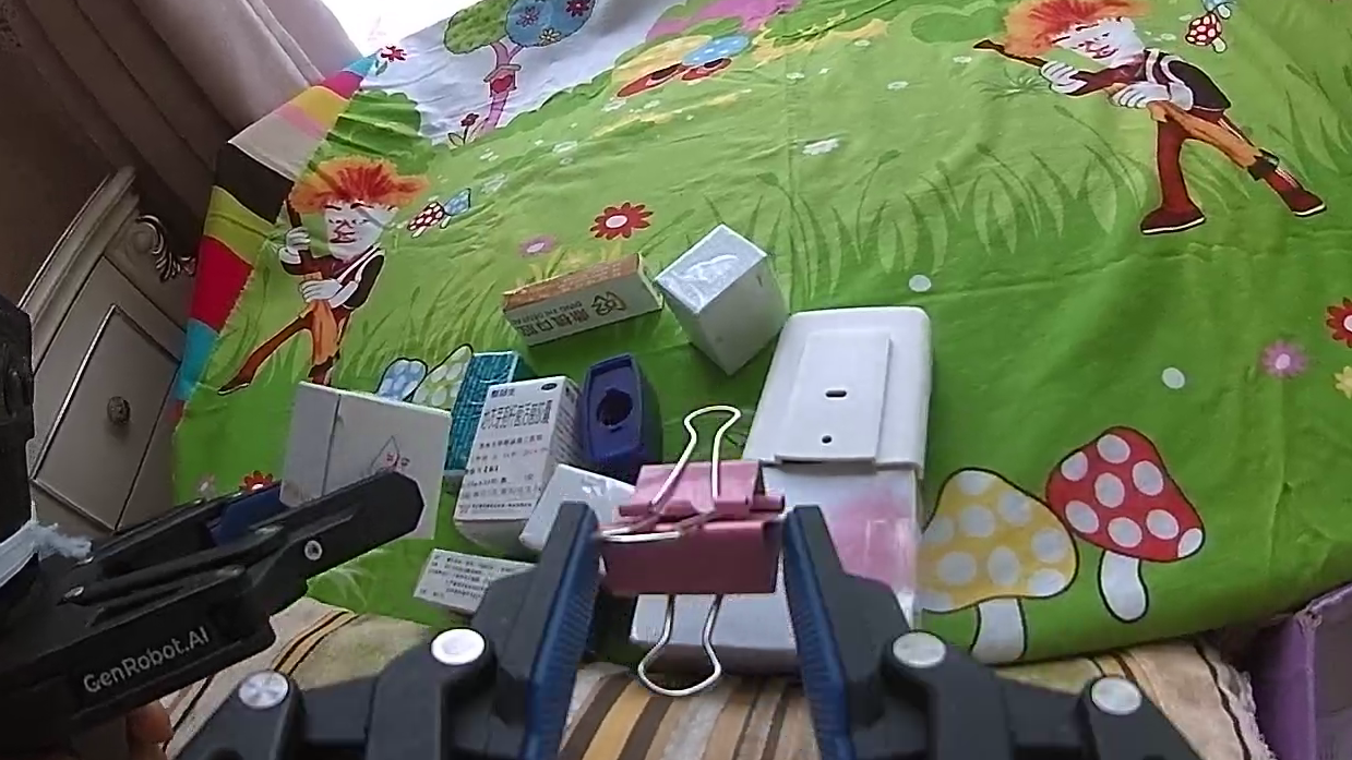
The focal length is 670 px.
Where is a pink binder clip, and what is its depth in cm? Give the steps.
Location: (696, 526)
Edge pixels: (623, 505), (764, 592)
Apparent size = √((764 - 623)² + (592 - 505)²) = 166 px
Actual size ≈ 3.2 cm
Depth = focal length · actual size / apparent size = 670 · 3.2 / 166 = 12.9 cm
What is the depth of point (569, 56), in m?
0.598
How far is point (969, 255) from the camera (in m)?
0.288
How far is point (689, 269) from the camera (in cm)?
28.2
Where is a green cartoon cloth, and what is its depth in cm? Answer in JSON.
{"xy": [1103, 118], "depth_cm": 30.8}
